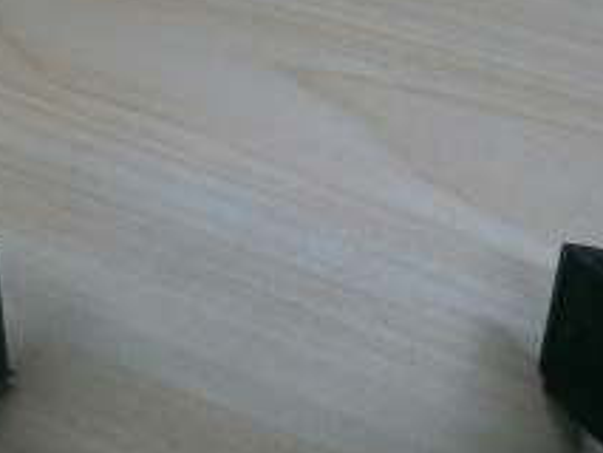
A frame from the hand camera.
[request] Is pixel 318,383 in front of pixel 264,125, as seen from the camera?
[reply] yes
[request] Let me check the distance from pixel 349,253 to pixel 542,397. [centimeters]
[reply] 3.8 cm
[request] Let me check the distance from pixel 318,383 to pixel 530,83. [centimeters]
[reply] 7.9 cm
